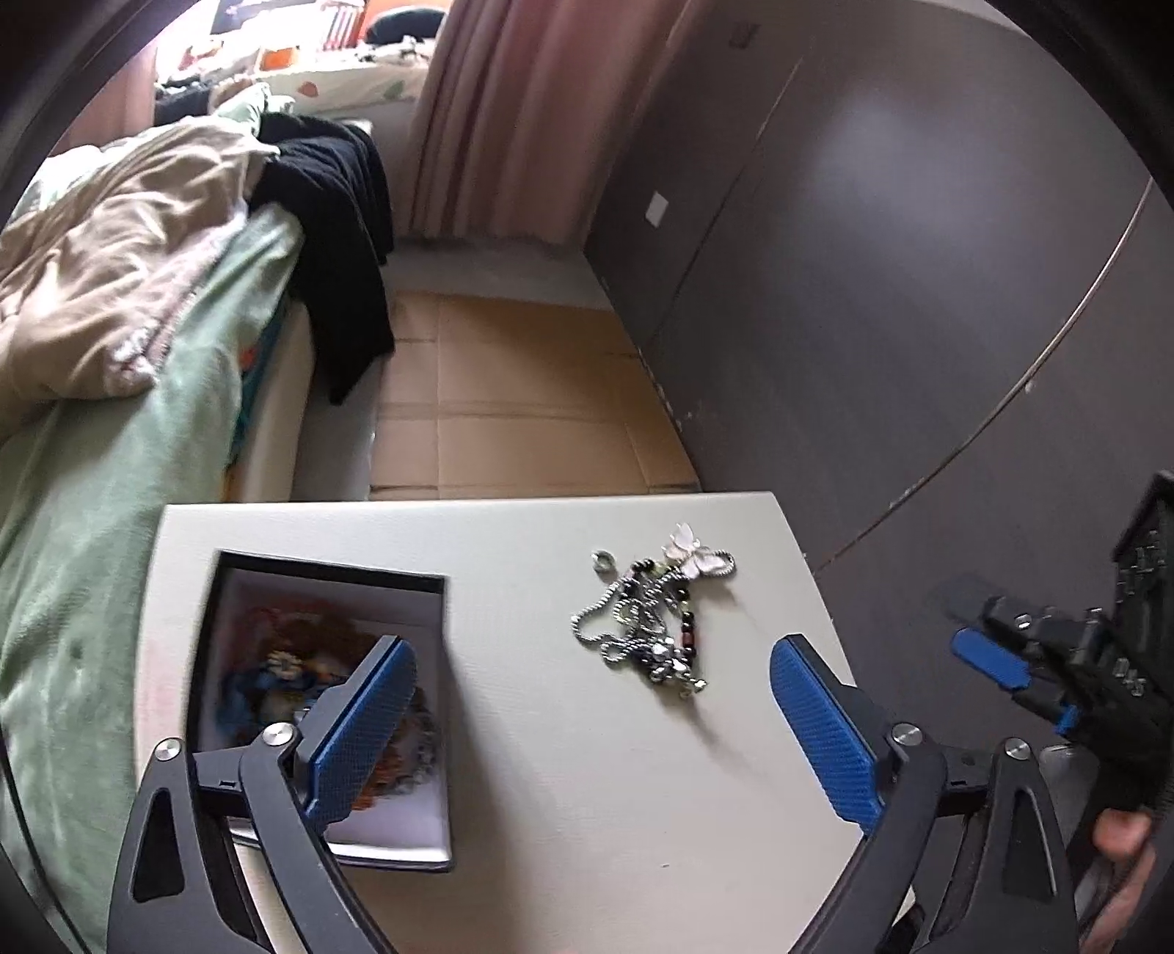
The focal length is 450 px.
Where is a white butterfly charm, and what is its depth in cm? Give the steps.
Position in the image: (700, 561)
Opposite edges: (671, 539), (719, 575)
Size in the image = √((719 - 671)² + (575 - 539)²) = 60 px
Actual size ≈ 4.0 cm
Depth = focal length · actual size / size in the image = 450 · 4.0 / 60 = 30.0 cm
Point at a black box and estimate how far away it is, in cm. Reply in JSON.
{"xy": [403, 838], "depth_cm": 14.7}
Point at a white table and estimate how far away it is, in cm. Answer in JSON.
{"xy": [587, 770], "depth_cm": 19.6}
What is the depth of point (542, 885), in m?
0.15
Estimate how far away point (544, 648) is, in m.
0.23
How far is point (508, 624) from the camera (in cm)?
22.9
